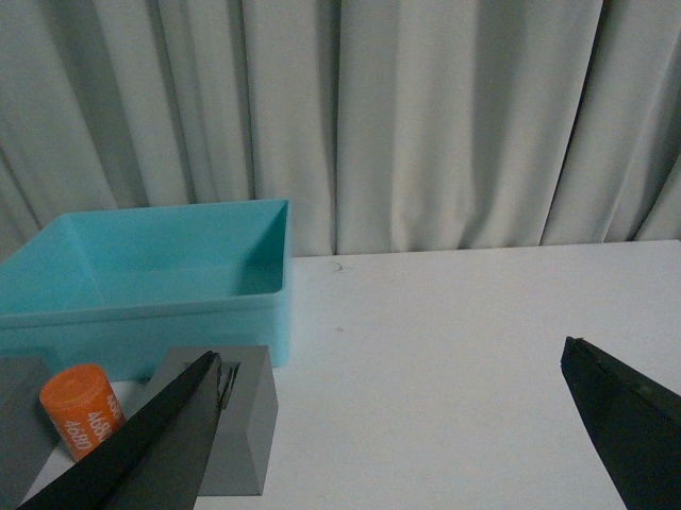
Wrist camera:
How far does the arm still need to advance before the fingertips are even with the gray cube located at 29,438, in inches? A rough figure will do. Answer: 6 in
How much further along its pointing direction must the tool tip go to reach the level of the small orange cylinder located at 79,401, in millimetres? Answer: 149 mm
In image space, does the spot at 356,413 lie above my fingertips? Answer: No
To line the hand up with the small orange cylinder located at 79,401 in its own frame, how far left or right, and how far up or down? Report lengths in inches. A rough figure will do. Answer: Left 8 in and down 7 in
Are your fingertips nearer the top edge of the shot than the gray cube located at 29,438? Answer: Yes
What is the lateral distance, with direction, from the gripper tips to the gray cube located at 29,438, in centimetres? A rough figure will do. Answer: Left 27 cm
